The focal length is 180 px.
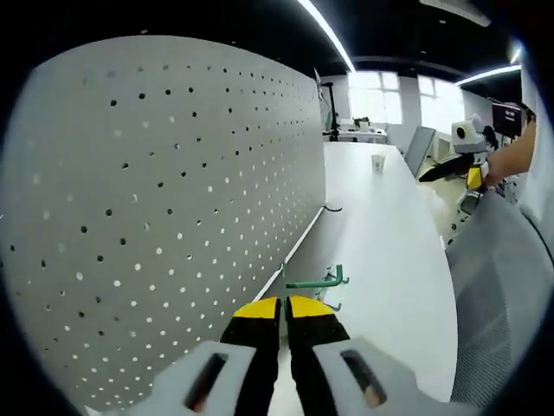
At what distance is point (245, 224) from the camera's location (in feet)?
0.783

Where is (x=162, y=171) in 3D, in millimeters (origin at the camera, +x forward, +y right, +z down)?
(128, -98, -34)

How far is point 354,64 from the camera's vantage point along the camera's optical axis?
12.170 feet

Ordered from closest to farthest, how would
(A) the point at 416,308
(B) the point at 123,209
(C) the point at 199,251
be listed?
(B) the point at 123,209 < (C) the point at 199,251 < (A) the point at 416,308

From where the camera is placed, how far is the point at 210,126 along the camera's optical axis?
0.164 m

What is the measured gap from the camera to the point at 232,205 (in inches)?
8.34

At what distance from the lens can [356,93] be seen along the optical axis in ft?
14.191

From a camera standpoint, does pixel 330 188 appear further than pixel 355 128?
No

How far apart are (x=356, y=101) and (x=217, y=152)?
585.2 centimetres

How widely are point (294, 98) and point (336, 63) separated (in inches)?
211.28

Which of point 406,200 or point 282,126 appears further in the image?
point 406,200

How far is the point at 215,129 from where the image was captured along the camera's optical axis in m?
0.169

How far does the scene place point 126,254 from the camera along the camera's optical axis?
0.105 metres

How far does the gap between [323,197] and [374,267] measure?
279mm

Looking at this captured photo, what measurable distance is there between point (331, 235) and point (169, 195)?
14.53 inches

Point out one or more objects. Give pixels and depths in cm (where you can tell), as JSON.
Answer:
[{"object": "green hook", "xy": [316, 283]}, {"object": "white table", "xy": [390, 225], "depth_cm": 41.6}]

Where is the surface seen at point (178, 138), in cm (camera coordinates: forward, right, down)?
(13.5, -9.0, -6.5)

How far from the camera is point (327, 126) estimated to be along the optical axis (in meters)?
1.972
